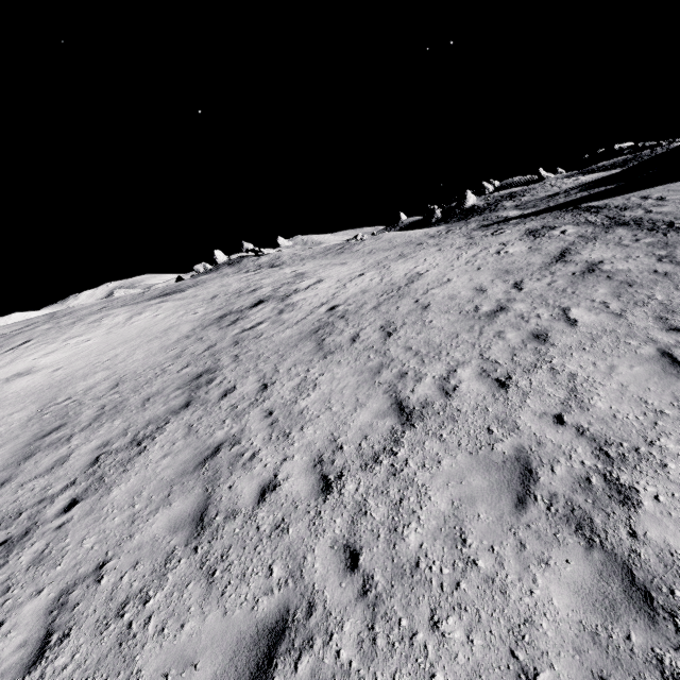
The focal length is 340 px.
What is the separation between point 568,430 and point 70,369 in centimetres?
1598

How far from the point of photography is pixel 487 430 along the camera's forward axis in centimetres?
598

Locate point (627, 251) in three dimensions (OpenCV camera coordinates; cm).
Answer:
(1045, -323, 1237)

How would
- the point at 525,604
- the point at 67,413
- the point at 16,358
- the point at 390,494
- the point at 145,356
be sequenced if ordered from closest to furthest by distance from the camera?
the point at 525,604 → the point at 390,494 → the point at 67,413 → the point at 145,356 → the point at 16,358

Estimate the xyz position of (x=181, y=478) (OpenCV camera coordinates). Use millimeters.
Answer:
(-3104, 2710, 6645)

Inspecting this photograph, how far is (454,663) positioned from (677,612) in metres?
2.21

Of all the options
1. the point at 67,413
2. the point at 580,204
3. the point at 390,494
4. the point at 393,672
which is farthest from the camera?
the point at 580,204

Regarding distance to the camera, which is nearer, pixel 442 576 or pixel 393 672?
pixel 393 672

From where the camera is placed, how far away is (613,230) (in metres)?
15.3

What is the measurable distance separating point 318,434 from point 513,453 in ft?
11.7

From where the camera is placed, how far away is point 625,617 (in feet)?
11.0

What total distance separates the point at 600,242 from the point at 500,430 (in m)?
12.7

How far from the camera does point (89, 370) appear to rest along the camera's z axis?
42.1ft

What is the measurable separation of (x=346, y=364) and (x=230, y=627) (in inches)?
243

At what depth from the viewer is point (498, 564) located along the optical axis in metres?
4.02

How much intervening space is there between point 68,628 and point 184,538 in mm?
1585

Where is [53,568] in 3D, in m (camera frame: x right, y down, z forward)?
(-4.55, 3.64, 5.41)

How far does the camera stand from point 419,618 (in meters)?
3.71

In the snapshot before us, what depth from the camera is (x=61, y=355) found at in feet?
47.4

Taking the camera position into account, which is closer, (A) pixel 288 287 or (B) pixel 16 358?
(B) pixel 16 358

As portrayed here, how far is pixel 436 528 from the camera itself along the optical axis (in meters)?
4.59

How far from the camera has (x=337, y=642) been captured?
369 centimetres

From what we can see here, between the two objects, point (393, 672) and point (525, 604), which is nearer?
point (393, 672)
